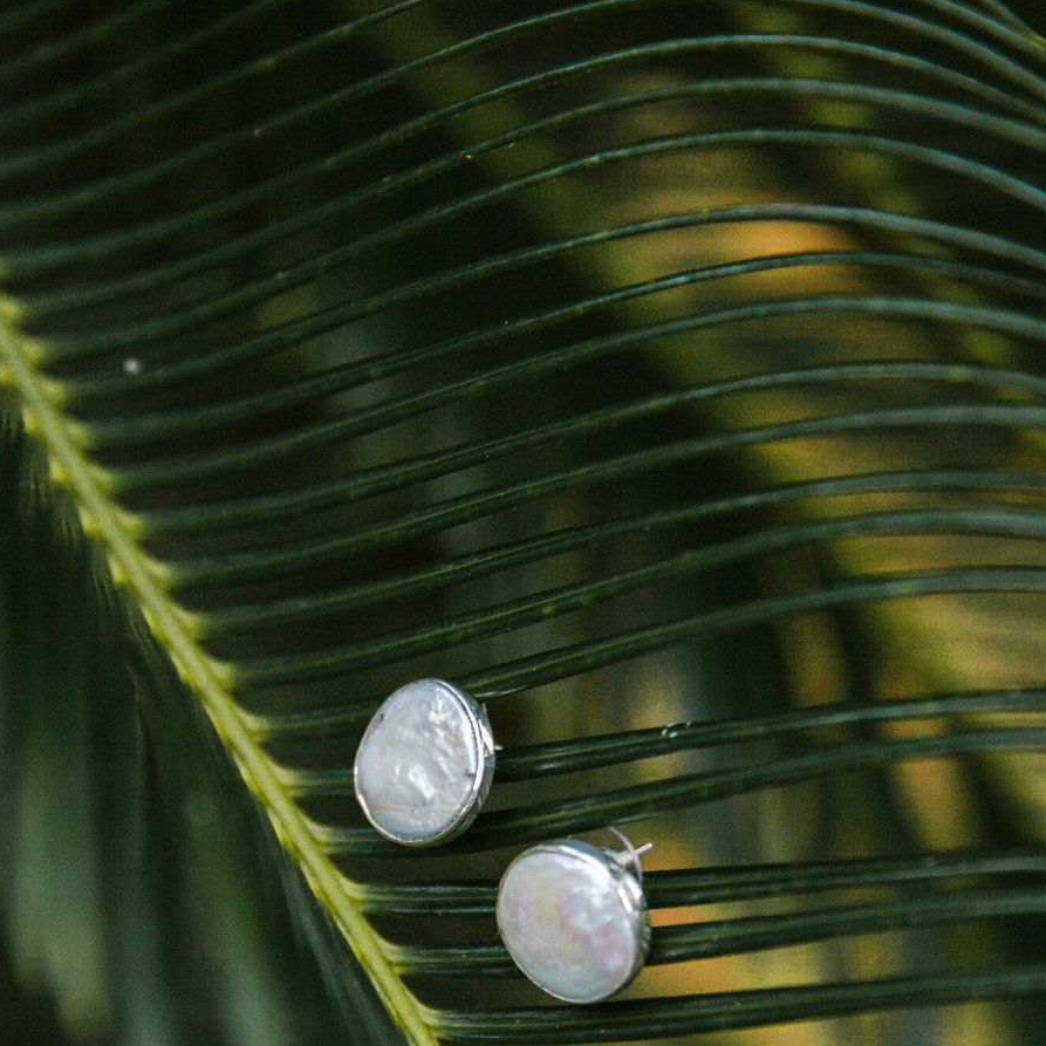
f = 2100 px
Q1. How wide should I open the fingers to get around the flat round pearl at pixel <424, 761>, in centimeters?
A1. 1.0 cm

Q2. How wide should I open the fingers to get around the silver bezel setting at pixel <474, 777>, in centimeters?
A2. 1.2 cm

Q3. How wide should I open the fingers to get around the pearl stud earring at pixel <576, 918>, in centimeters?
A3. 1.2 cm

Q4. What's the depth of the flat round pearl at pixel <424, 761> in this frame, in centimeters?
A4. 15.4 cm

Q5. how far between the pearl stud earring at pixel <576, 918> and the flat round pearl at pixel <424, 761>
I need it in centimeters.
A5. 1.7 cm

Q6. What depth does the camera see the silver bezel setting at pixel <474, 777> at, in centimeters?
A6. 15.5 cm

